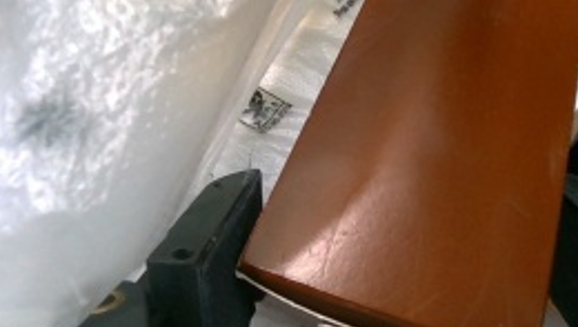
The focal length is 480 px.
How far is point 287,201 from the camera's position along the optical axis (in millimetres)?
73

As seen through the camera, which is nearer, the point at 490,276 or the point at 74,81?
the point at 490,276

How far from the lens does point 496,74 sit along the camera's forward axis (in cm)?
7.8

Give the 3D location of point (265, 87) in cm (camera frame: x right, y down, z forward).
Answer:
(-0.7, -2.3, 15.2)

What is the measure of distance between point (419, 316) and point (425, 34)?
4.8cm

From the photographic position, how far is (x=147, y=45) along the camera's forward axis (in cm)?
14.8

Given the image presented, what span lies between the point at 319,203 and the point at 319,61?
10.1cm

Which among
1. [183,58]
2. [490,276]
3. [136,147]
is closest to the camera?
[490,276]

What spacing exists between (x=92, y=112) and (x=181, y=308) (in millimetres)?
80

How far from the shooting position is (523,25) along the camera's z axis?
8.2 centimetres

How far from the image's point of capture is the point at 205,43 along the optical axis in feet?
0.511

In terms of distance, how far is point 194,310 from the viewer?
0.068 metres

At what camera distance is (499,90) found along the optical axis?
0.077 meters

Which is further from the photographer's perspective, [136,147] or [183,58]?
[183,58]

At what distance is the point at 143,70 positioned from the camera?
5.62 inches

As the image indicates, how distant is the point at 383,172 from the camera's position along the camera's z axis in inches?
2.81

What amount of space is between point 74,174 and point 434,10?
0.294 feet

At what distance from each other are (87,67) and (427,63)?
9.9cm

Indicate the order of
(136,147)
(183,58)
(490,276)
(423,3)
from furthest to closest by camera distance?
(183,58) > (136,147) > (423,3) > (490,276)

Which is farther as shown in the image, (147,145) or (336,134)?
(147,145)

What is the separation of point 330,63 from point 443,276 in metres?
0.110

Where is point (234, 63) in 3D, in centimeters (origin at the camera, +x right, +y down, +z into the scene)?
(-1.6, -3.1, 15.6)

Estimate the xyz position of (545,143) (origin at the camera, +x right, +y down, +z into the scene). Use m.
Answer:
(0.041, -0.003, 0.072)
